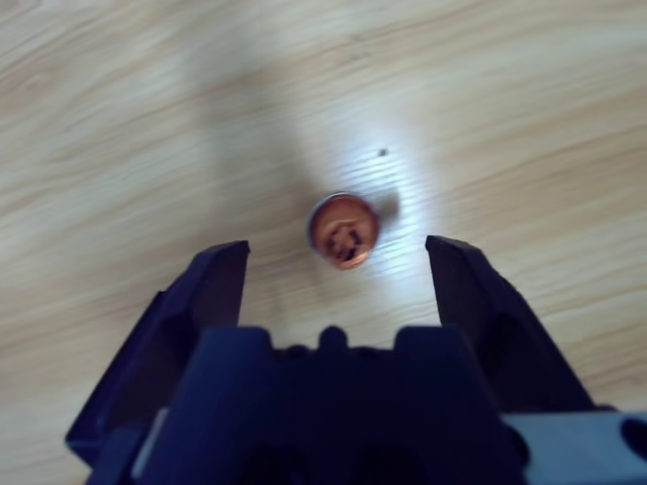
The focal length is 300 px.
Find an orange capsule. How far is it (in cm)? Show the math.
Pixel: (345, 222)
Endpoints: (315, 206), (371, 250)
Apparent size = √((371 − 315)² + (250 − 206)²) = 71 px
True size ≈ 3.4 cm
Distance = focal length × true size / apparent size = 300 × 3.4 / 71 = 14.4 cm
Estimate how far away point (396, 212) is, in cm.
15.4
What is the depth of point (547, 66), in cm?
13.3
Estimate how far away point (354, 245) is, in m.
0.14
